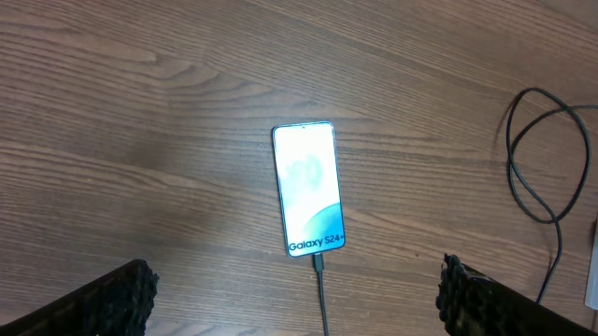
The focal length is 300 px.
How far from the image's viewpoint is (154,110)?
0.32 meters

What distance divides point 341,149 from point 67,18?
0.32 metres

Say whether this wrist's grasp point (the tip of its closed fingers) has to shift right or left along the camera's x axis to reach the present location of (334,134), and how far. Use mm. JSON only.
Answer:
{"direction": "right", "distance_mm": 45}

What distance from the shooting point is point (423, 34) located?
413 mm

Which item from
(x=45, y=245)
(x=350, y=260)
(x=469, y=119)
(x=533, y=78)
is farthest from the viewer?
(x=533, y=78)

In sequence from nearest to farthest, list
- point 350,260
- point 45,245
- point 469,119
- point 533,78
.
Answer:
point 45,245 < point 350,260 < point 469,119 < point 533,78

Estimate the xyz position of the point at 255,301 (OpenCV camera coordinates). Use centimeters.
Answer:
(-5.3, 15.8, 35.9)

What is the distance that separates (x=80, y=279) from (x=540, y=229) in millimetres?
635

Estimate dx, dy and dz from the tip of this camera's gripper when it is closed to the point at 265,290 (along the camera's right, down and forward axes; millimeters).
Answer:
(-40, 112, 267)

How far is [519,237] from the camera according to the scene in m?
0.47

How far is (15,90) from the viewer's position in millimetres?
290

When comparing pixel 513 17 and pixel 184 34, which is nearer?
pixel 184 34

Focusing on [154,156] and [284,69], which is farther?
[284,69]

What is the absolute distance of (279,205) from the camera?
14.32 inches

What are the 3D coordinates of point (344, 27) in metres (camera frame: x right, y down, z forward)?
(0.056, -0.178, 0.381)

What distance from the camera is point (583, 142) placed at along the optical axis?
1.654 feet

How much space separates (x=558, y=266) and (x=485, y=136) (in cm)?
26.2

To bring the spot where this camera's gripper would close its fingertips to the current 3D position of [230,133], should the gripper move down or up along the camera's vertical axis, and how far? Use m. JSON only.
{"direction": "up", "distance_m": 0.073}

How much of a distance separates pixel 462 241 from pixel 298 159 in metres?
0.28

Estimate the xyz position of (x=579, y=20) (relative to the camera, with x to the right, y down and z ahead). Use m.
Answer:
(0.458, -0.243, 0.494)

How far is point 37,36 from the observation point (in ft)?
0.96

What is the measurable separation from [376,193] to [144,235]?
0.28 m

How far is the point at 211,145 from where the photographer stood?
34.1 cm

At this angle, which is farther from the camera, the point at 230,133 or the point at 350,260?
the point at 350,260

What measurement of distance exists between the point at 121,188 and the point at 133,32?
0.16 metres

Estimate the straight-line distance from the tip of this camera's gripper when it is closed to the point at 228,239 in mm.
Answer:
270

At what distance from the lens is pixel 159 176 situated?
0.33 m
